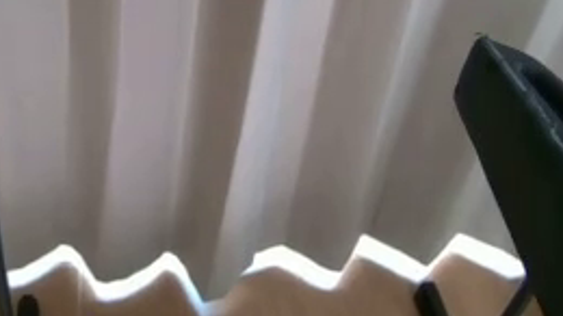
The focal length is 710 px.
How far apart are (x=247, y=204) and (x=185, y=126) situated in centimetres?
17.7

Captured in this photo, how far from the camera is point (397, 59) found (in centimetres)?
104.4

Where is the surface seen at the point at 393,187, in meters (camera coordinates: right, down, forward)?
(0.199, 0.051, 1.382)

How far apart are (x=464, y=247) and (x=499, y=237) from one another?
7.7cm

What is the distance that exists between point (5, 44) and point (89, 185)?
0.314m

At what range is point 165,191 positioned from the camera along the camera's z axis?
3.969ft

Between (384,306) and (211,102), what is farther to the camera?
(384,306)

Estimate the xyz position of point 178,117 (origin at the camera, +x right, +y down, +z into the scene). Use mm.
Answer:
(-161, -63, 1088)

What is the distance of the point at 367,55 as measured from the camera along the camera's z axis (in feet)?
3.481

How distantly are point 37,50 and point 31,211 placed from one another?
363mm

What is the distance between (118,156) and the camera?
3.580ft

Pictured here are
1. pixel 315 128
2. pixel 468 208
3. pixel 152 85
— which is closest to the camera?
pixel 152 85

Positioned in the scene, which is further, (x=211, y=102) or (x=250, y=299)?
(x=250, y=299)

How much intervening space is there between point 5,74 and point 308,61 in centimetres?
45.2

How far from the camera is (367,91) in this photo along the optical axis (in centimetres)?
110.3

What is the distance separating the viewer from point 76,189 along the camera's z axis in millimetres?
1176

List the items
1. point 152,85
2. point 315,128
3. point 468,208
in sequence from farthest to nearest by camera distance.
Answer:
point 468,208, point 315,128, point 152,85

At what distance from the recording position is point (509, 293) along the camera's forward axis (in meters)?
1.518

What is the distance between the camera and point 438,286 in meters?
1.492

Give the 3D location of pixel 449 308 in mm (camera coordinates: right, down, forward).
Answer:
(312, 285, 1464)

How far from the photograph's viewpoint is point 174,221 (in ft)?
4.208

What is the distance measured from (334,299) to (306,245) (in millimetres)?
118

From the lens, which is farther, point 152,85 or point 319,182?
point 319,182
